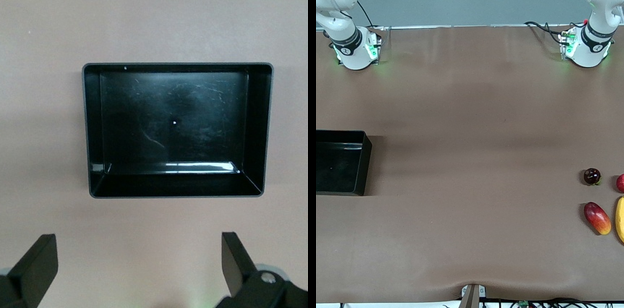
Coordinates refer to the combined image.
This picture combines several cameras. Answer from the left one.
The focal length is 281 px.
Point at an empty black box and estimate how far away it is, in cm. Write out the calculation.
Pixel: (90, 134)
Edges: (86, 130), (267, 130)
Size in pixels = 267 - 86 = 181 px
Actual size ≈ 32.9 cm
Distance = focal length * actual size / size in pixels = 281 * 32.9 / 181 = 51.1 cm
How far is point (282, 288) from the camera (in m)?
0.098
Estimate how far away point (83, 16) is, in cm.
54.3
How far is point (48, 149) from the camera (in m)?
0.600
